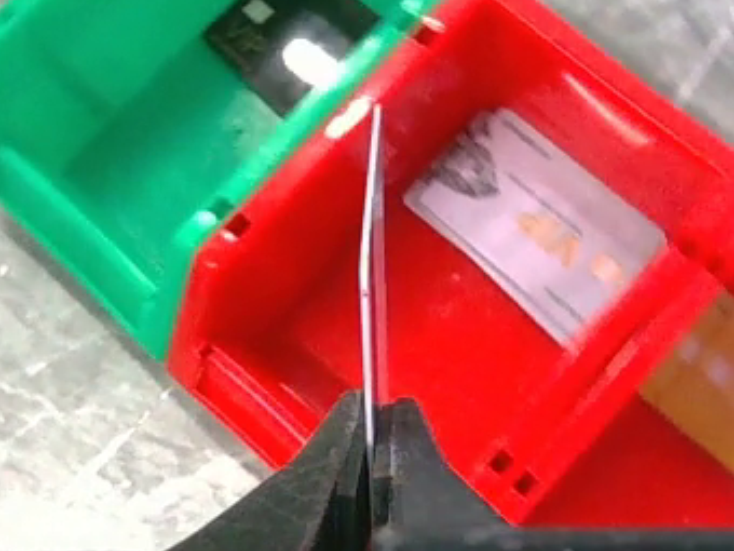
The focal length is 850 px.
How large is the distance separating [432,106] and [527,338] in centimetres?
9.6

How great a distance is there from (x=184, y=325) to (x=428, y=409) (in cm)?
9.9

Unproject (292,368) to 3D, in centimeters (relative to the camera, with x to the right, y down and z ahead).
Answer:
(-3.0, 3.7, 34.2)

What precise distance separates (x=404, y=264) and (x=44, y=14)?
0.163m

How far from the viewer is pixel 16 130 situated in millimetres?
344

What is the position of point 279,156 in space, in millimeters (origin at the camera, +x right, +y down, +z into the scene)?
(-28, -39, 282)

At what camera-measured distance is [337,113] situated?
0.284m

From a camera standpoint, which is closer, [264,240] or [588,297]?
[264,240]

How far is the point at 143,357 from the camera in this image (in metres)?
0.355

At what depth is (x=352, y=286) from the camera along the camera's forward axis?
34.7cm

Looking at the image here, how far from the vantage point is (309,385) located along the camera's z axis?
0.340 meters

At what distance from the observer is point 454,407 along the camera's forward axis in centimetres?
32.8

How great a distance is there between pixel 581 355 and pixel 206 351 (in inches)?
5.14

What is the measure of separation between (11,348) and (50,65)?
0.388 feet

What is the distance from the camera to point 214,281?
27.9 cm

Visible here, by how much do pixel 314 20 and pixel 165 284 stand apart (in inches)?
5.84

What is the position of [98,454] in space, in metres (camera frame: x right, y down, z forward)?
(-0.108, 0.073, 0.346)

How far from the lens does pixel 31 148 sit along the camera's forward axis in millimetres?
357

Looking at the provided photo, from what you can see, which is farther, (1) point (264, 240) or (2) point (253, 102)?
(2) point (253, 102)

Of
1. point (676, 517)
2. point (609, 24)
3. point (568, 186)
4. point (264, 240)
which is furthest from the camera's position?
point (609, 24)

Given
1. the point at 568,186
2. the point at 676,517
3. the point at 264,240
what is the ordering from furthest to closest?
the point at 568,186
the point at 676,517
the point at 264,240

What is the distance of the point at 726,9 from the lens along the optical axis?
36.0 cm

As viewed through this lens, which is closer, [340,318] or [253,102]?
[340,318]
